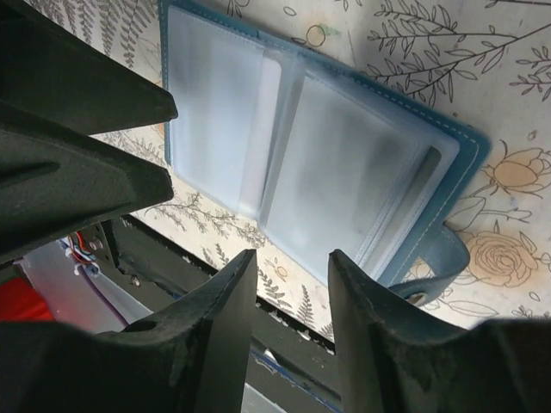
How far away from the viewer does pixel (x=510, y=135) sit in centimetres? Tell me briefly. About 12.0 cm from the camera.
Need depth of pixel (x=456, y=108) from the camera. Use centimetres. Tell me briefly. Close to 12.7 cm.
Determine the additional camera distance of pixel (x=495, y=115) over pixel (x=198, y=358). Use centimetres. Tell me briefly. It's 5.6 cm deeper.
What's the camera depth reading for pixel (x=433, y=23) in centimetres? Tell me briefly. The depth is 11.9 cm.
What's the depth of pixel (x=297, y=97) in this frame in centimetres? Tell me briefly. Approximately 15.3 cm.
